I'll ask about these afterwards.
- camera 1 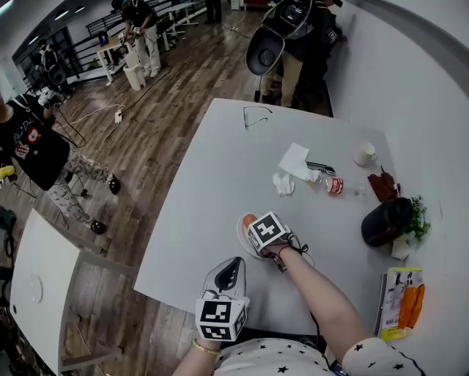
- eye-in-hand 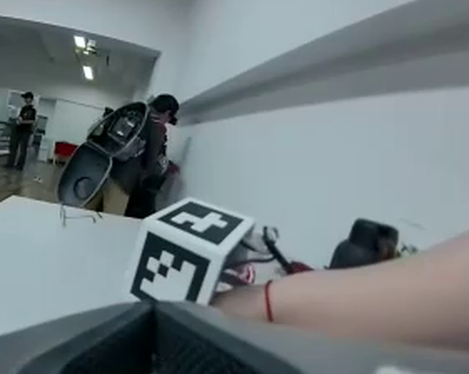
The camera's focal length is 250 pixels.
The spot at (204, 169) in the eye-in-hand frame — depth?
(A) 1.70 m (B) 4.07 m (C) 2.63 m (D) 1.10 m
A
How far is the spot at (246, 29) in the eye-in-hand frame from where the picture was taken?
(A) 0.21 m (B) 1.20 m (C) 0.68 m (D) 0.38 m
B
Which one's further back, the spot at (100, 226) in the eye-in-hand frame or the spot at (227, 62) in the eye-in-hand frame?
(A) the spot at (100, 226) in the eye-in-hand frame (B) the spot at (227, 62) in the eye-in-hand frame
B
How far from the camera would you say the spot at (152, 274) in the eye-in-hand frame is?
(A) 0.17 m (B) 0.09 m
A
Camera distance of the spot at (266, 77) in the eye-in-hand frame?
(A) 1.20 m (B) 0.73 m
A
